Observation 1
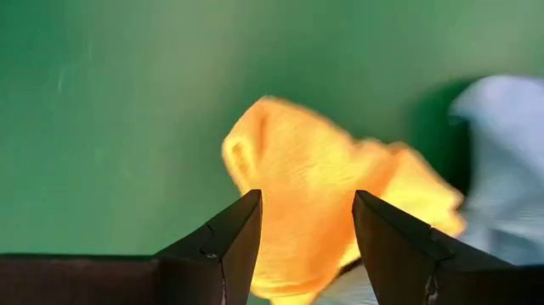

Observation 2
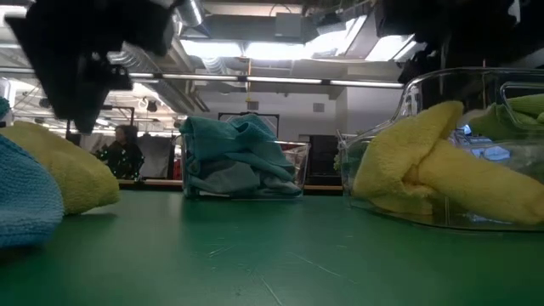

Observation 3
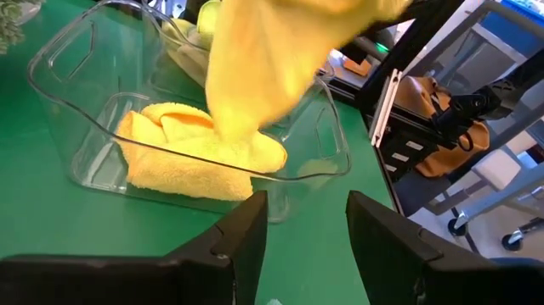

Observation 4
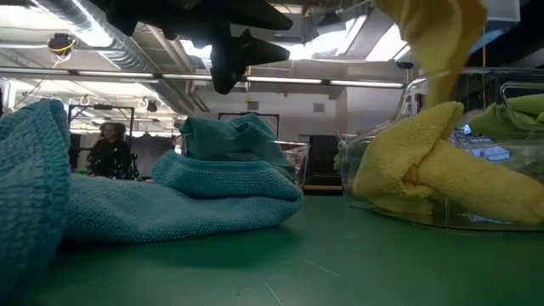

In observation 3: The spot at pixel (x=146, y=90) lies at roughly 356 mm from the camera.
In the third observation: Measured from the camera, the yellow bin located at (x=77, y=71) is 248 mm away.
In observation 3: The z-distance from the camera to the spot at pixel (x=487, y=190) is 995 mm.
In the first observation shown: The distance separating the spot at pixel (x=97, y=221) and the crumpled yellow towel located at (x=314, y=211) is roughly 145 mm.
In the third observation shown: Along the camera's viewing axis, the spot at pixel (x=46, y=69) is 192 mm out.
